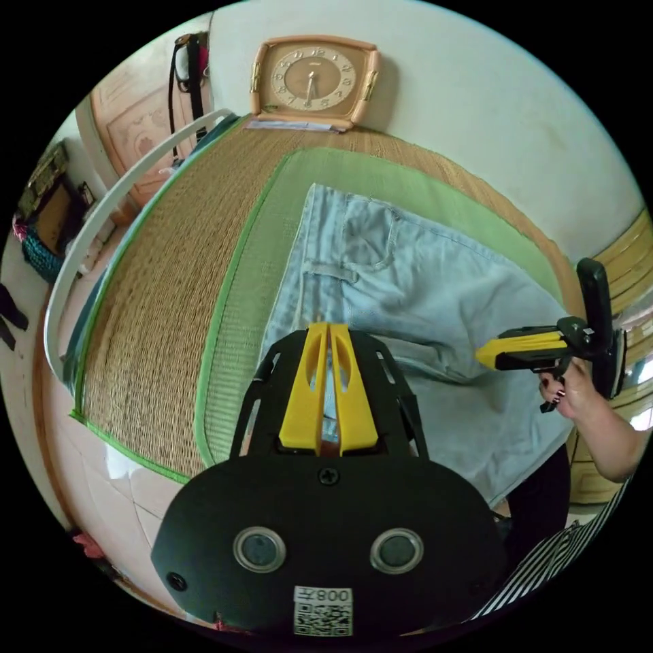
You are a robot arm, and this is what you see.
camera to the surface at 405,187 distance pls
16.3 inches.
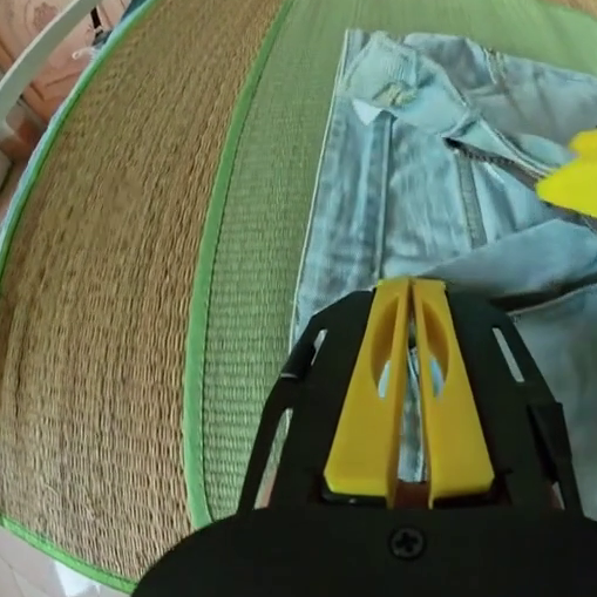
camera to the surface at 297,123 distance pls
12.0 inches.
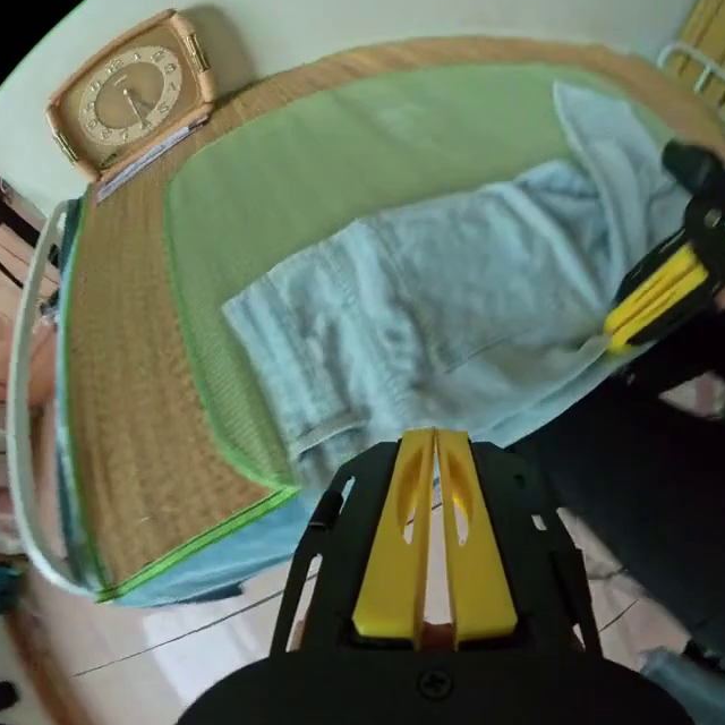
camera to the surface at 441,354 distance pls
13.3 inches.
